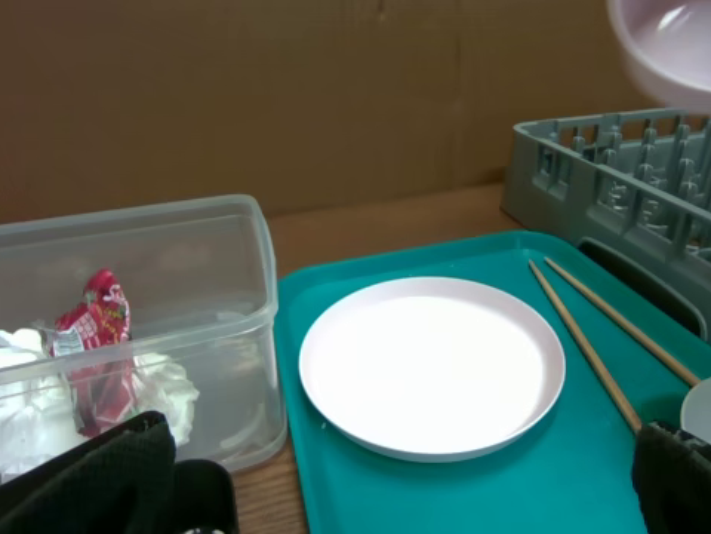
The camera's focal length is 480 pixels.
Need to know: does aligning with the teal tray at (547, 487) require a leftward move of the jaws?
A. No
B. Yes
A
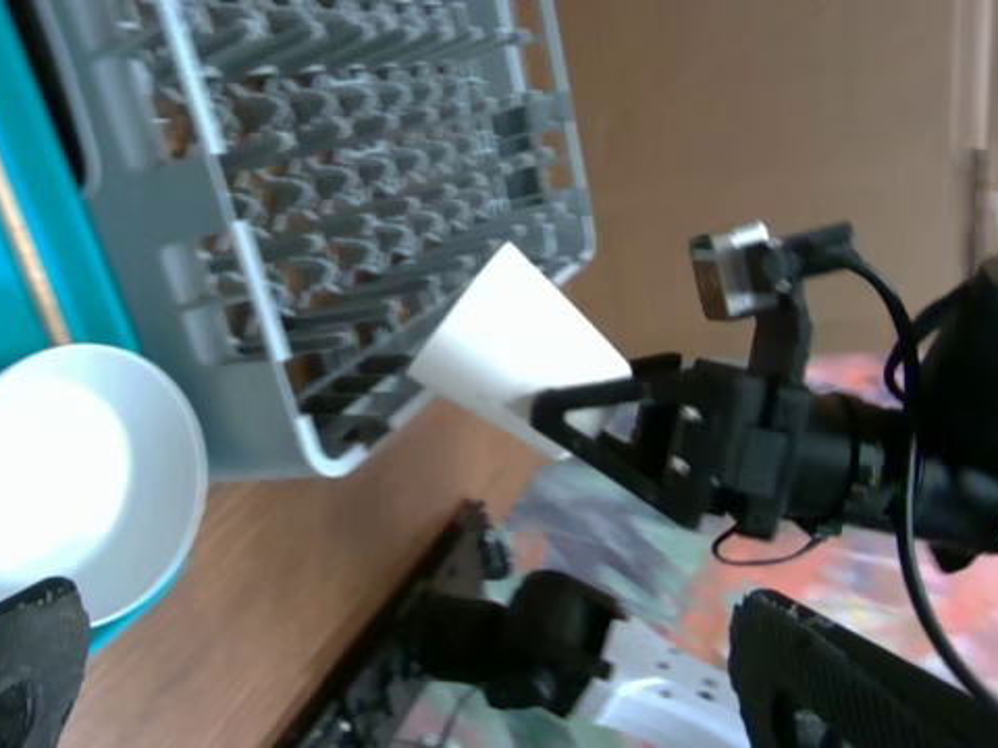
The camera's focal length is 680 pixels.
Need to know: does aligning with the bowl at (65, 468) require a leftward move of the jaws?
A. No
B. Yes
B
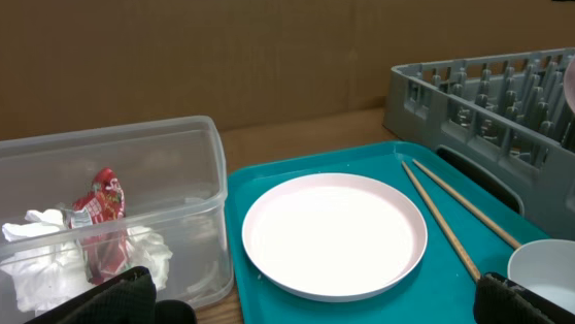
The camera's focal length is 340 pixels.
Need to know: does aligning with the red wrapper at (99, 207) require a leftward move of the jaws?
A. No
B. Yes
B
